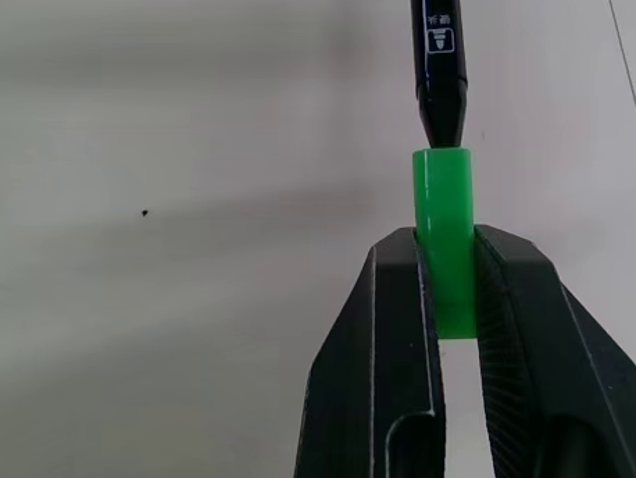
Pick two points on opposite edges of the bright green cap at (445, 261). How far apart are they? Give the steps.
Physical size ≈ 3.4 cm
Opposite edges: (441, 149), (449, 338)
Size in the image = √((449 - 441)² + (338 - 149)²) = 189 px
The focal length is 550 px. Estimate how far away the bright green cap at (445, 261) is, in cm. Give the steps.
Depth = focal length × physical size / size in the image = 550 × 3.4 / 189 = 9.9 cm
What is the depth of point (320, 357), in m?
0.068
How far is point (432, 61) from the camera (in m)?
0.116
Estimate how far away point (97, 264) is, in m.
0.143
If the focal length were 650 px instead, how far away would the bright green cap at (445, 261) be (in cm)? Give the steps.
Depth = focal length × physical size / size in the image = 650 × 3.4 / 189 = 11.7 cm
